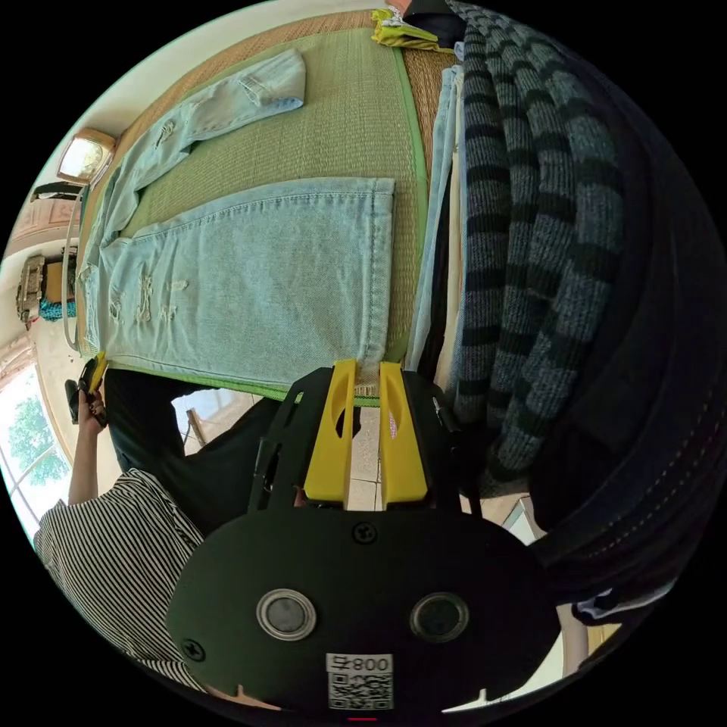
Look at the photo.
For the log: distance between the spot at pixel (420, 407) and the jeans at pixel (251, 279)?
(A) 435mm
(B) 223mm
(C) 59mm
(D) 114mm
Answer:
B
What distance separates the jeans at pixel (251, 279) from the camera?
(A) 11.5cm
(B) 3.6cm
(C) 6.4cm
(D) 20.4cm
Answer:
D
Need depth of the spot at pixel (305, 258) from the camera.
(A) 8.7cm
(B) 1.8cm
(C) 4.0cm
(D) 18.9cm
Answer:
D
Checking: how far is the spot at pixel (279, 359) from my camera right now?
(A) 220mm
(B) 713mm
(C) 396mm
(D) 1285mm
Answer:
A
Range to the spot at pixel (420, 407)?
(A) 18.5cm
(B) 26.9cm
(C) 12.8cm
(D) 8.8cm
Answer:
D
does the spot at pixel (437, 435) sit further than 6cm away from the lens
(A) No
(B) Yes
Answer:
B
